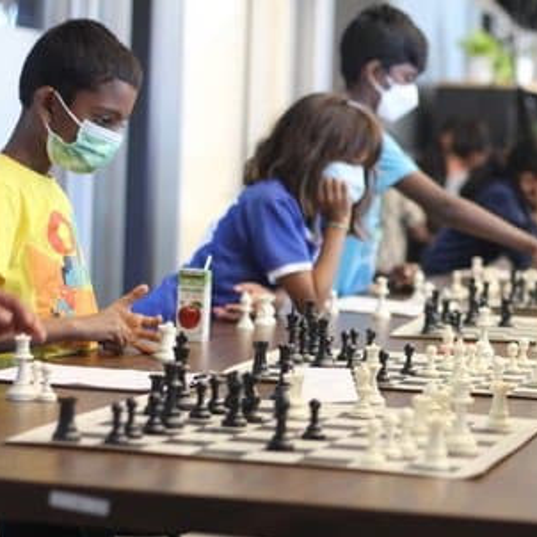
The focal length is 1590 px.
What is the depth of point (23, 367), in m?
2.375
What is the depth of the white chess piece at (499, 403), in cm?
223.8
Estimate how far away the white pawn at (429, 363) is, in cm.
279.3
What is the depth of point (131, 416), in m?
2.033
